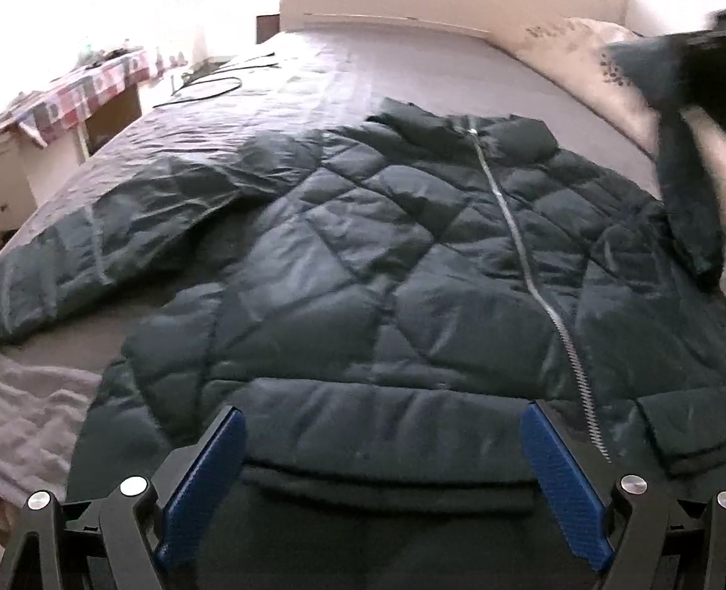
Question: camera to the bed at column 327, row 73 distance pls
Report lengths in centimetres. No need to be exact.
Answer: 74cm, roughly.

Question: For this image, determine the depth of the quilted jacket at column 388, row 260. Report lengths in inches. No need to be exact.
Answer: Depth: 10in.

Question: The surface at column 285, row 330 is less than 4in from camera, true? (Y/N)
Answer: N

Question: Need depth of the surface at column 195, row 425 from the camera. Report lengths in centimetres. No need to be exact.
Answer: About 16cm from the camera.

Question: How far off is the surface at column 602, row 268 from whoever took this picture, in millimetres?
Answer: Its depth is about 275mm.

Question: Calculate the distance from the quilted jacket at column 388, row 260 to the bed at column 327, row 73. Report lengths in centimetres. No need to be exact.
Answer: ~69cm

